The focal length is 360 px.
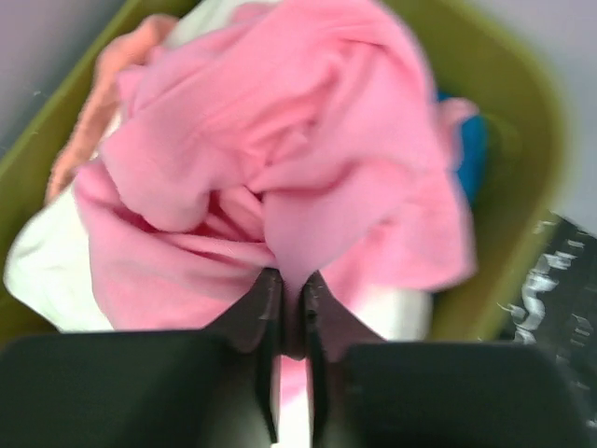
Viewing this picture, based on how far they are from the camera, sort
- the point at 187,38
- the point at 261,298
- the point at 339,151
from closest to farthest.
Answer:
the point at 261,298 < the point at 339,151 < the point at 187,38

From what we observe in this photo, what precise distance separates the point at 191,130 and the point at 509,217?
0.207 metres

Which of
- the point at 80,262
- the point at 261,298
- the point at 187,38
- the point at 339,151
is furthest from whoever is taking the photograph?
the point at 187,38

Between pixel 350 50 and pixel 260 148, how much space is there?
0.055 meters

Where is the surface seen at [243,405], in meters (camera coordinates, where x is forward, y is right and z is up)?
(0.058, -0.009, -0.028)

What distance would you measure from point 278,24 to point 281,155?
0.050 metres

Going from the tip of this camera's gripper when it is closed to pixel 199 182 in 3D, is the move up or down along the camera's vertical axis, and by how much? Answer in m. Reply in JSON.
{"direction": "up", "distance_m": 0.037}

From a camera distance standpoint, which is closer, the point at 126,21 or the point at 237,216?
the point at 237,216

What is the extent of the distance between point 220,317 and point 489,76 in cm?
25.0

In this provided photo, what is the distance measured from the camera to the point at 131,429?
0.029m

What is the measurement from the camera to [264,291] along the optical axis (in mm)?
110

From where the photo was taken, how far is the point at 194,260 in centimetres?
14.8

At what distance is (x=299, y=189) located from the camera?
0.147 m

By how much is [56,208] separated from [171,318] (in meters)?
0.107

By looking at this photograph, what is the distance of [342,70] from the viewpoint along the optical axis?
0.146m

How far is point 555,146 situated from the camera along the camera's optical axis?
227 millimetres

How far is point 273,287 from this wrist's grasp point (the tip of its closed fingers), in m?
0.035

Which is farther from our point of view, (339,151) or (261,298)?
(339,151)

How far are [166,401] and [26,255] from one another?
0.718 ft

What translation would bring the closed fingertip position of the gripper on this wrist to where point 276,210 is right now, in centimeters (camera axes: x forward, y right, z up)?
(-0.1, -0.8, 2.6)

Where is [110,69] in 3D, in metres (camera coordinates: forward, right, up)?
(0.201, -0.106, 0.088)

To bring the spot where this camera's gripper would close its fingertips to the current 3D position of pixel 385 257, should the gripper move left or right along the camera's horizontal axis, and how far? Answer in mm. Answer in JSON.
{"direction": "right", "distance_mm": 50}

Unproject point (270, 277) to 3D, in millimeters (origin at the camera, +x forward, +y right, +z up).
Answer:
(125, -10, -17)

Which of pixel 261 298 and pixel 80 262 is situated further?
pixel 80 262

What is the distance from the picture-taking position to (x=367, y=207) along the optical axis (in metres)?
0.151

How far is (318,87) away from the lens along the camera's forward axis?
144 millimetres

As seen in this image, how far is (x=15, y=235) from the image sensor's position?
0.213 m
